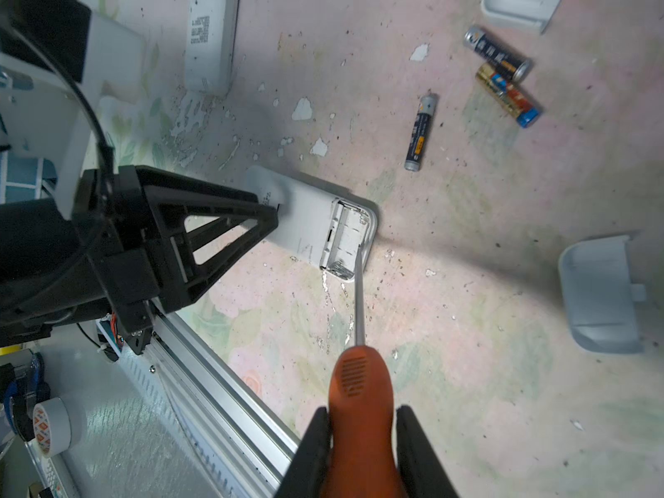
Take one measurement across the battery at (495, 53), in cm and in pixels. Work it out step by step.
True size ≈ 4.2 cm
Edges: (465, 34), (524, 73)
Size in the image = √((524 − 465)² + (73 − 34)²) = 71 px
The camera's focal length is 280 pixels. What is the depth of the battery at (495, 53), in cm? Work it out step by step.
Depth = focal length × true size ÷ size in the image = 280 × 4.2 ÷ 71 = 16.6 cm
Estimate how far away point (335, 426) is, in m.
0.08
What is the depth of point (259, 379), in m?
0.28
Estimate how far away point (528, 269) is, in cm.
16.6
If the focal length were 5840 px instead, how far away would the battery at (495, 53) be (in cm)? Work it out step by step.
Depth = focal length × true size ÷ size in the image = 5840 × 4.2 ÷ 71 = 345.5 cm
